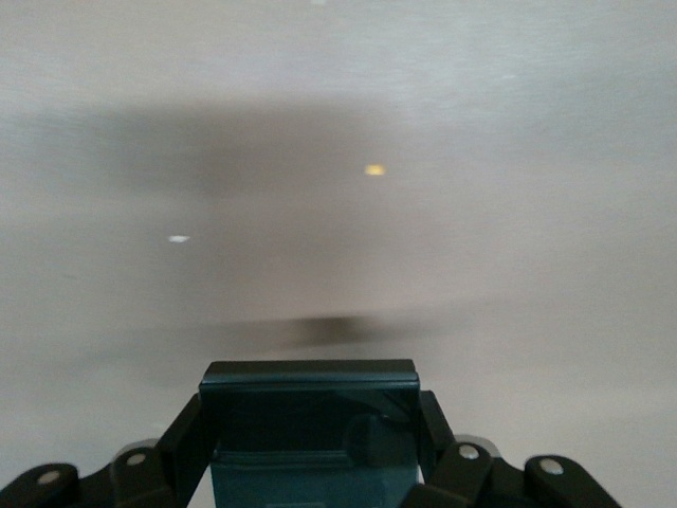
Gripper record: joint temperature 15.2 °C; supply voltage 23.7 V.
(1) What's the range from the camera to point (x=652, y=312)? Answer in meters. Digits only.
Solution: 0.186
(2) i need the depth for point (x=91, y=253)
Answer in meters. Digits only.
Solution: 0.168
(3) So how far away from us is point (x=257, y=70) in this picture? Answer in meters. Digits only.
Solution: 0.147
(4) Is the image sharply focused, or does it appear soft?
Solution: The image appears somewhat soft, with little fine detail on the pale surface.
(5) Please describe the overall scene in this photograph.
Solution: The photograph shows a pale, mostly bare surface with soft shadows and two small marks or flecks, one yellowish and one white. At the bottom edge, black linkages with round metallic fasteners flank a dark, glossy, partly translucent piece that appears to belong to the gripper.
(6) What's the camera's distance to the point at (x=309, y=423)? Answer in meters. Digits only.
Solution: 0.136
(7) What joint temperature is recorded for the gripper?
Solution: The recorded joint temperature of the gripper is 15.2 °C.
